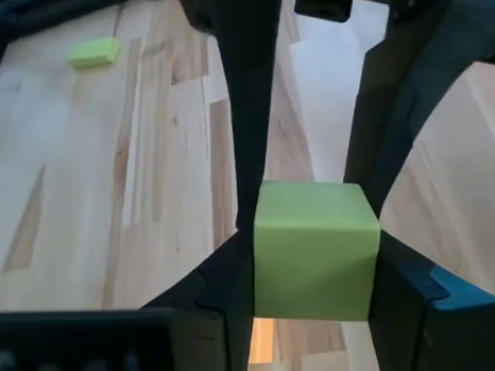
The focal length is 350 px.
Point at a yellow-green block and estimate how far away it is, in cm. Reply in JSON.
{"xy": [316, 225], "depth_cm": 8.4}
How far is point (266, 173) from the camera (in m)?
0.285
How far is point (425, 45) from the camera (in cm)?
8.9
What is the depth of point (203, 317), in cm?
5.3
